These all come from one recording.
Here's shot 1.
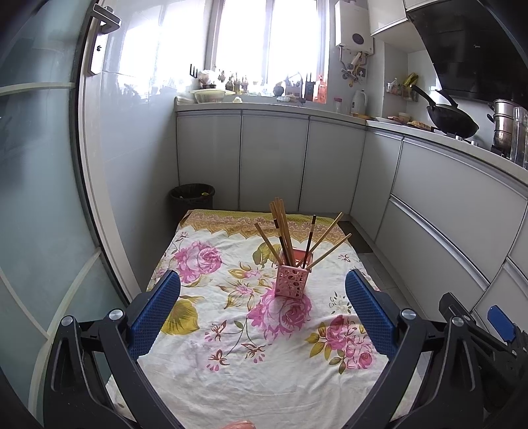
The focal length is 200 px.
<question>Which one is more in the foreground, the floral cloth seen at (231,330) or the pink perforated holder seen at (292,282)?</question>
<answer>the floral cloth</answer>
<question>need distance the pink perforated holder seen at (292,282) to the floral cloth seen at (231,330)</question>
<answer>177 mm</answer>
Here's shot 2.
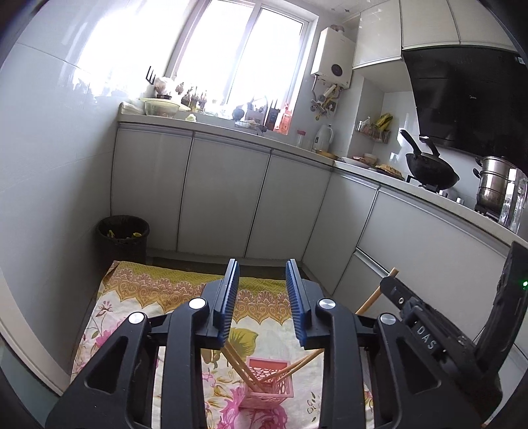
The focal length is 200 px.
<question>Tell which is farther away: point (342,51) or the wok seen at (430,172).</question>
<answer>point (342,51)</answer>
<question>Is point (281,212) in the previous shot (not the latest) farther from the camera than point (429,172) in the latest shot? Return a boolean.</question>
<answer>false</answer>
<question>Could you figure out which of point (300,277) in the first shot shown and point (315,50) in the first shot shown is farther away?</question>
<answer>point (315,50) in the first shot shown</answer>
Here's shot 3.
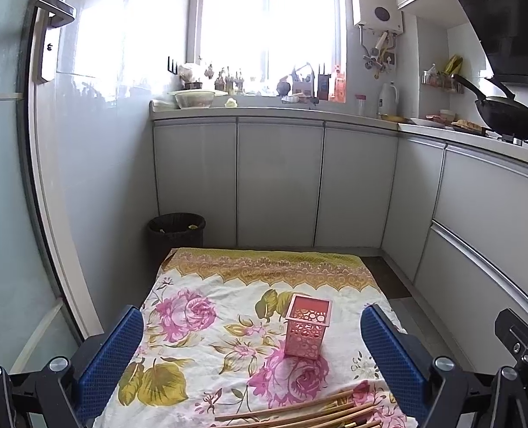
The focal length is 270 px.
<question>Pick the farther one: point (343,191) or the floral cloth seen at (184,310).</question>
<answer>point (343,191)</answer>
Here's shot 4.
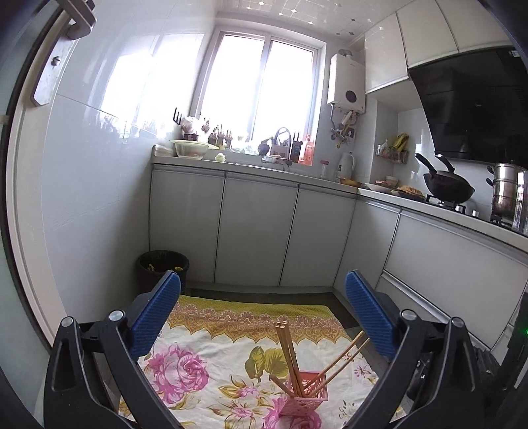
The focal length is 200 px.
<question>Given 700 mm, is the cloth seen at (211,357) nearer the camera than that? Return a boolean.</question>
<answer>true</answer>
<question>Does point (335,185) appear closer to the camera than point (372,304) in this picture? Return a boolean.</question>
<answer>false</answer>
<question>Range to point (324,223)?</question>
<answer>1203 mm</answer>
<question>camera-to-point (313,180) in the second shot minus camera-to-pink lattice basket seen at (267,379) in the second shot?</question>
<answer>896 mm</answer>
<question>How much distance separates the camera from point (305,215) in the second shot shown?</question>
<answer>1243 mm</answer>
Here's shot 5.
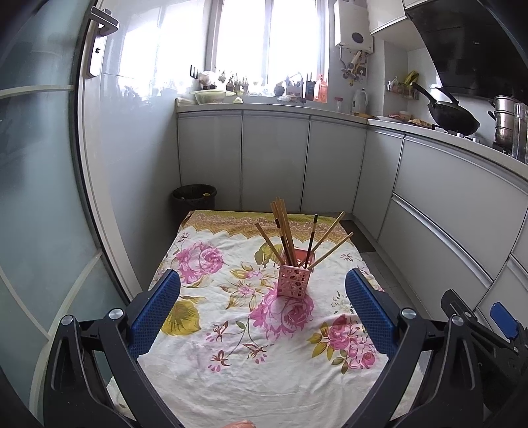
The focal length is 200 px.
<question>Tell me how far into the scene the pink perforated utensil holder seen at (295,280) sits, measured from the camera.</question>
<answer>444 mm</answer>
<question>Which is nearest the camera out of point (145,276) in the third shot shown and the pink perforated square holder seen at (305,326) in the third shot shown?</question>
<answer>the pink perforated square holder seen at (305,326) in the third shot shown</answer>
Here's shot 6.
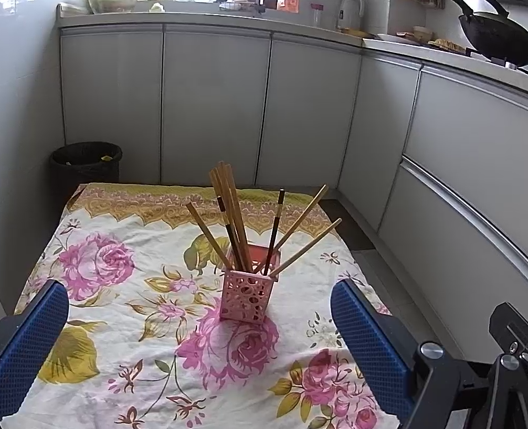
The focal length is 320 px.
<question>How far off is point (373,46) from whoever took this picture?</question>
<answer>1112 mm</answer>
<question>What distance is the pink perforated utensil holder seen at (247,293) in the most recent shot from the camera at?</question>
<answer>458 mm</answer>
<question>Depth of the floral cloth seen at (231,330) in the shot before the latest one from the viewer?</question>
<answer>375 mm</answer>
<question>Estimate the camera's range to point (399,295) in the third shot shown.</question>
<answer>1151 mm</answer>
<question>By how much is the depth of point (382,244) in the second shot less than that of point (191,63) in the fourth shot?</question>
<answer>338 mm</answer>
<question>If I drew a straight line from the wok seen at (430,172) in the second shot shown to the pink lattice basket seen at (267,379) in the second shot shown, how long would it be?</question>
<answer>1024 mm</answer>
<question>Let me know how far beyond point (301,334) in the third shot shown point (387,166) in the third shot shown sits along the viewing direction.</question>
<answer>833 mm</answer>
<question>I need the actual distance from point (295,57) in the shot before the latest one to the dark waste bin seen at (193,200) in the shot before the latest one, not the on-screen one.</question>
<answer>1586 mm</answer>
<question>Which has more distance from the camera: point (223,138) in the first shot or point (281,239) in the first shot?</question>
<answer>point (223,138) in the first shot</answer>
